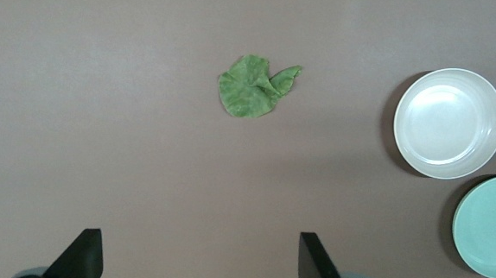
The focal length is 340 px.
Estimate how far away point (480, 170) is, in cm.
61.9
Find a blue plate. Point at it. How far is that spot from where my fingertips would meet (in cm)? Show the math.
Where the fingertips would meet: pixel (201, 248), depth ≈ 16.4 cm
Blue plate: pixel (475, 213), depth ≈ 61.3 cm
Forward = object depth − fingertip depth = 61.3 − 16.4 = 44.9 cm
Right of the fingertips ≈ 47.9 cm
Down from the fingertips ≈ 10.7 cm
Distance = √(forward² + right² + down²) = √(44.9² + 47.9² + 10.7²) = 66.5 cm
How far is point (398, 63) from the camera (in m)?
0.605
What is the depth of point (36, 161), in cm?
61.5
